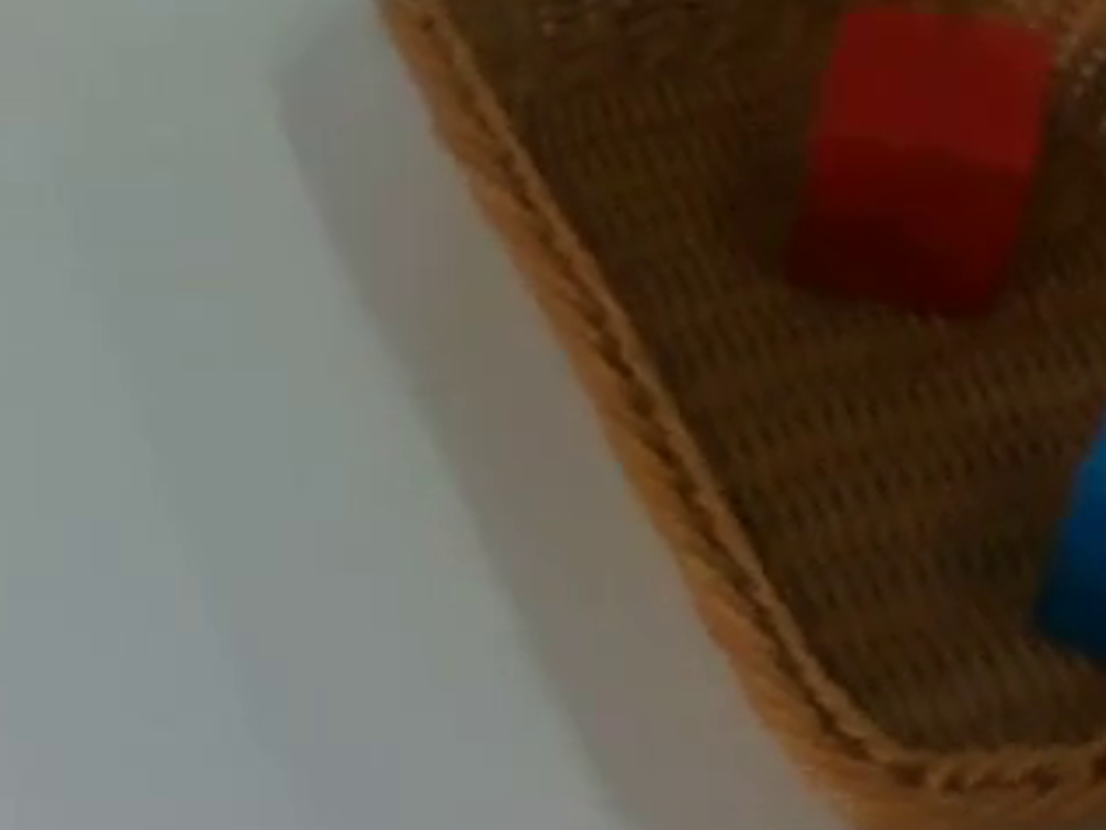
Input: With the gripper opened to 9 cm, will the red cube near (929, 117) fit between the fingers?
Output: Yep
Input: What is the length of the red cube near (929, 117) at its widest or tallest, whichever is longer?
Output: 6.9 cm
